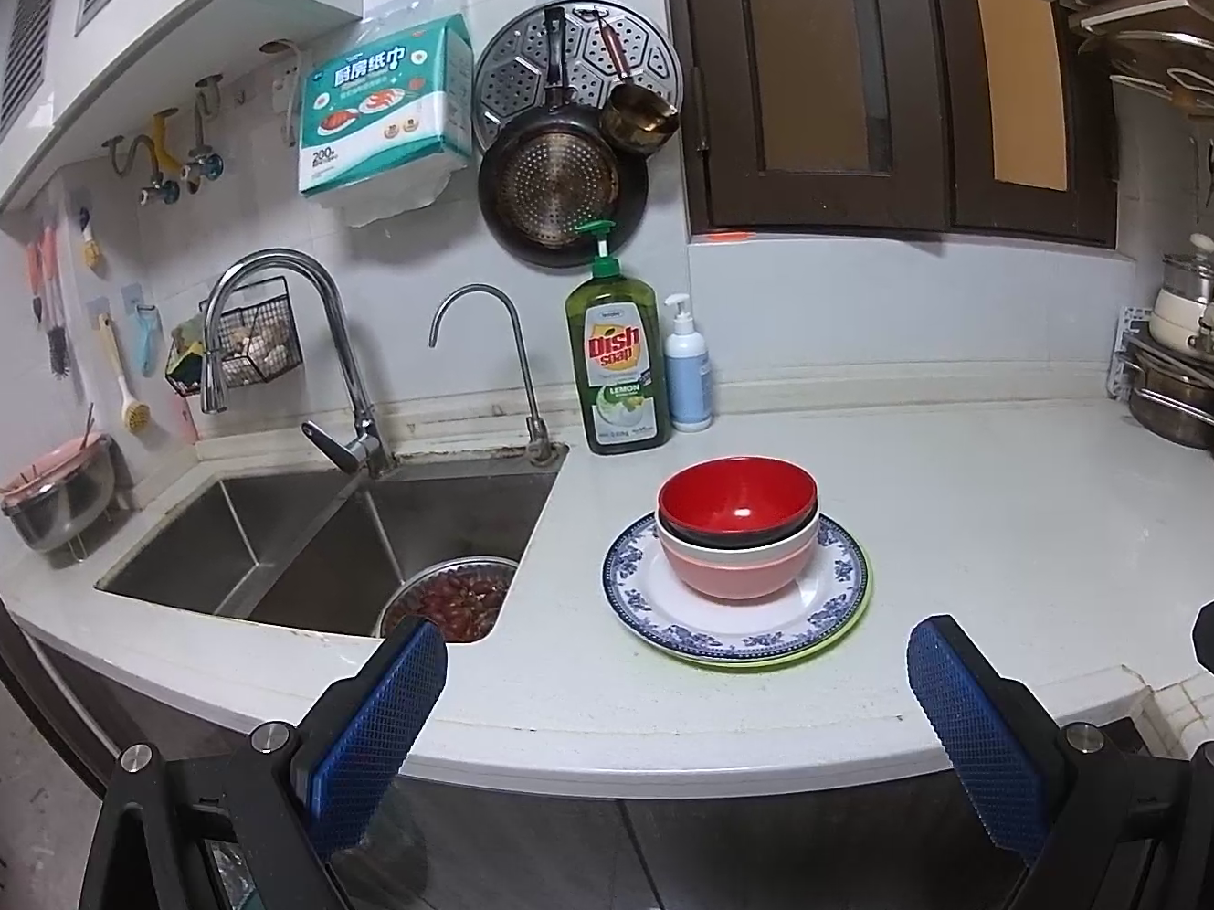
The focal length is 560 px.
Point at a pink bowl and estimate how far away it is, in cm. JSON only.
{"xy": [721, 582], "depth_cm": 40.6}
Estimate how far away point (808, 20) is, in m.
0.61
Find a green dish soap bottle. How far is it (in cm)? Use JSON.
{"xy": [615, 310], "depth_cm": 64.6}
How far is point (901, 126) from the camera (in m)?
0.61
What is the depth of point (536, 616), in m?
0.47
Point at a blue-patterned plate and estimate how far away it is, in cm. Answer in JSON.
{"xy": [701, 628], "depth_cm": 41.2}
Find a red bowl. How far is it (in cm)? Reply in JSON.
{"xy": [731, 500], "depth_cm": 48.5}
